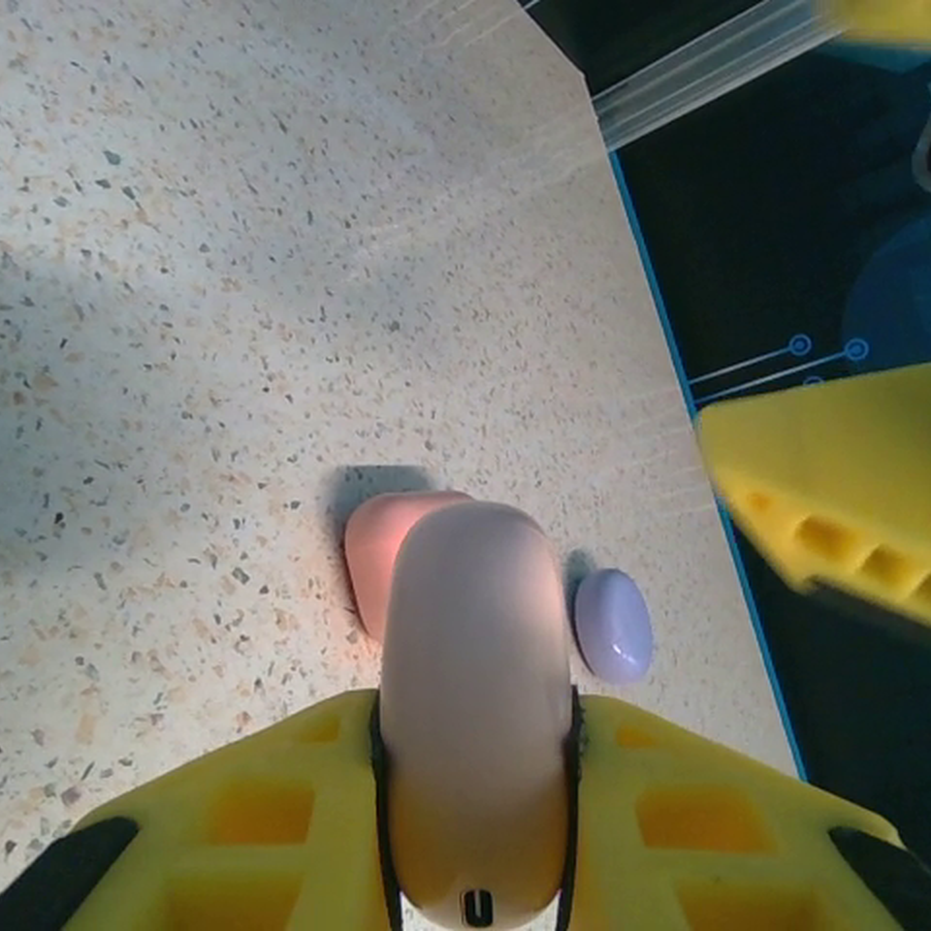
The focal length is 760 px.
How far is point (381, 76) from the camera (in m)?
0.318
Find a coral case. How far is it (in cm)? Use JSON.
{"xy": [375, 555], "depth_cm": 20.1}
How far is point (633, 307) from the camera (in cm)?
56.0
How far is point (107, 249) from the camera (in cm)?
17.3
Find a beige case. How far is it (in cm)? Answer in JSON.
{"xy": [474, 718], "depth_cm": 7.1}
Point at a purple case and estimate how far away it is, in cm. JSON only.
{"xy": [613, 625], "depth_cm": 31.0}
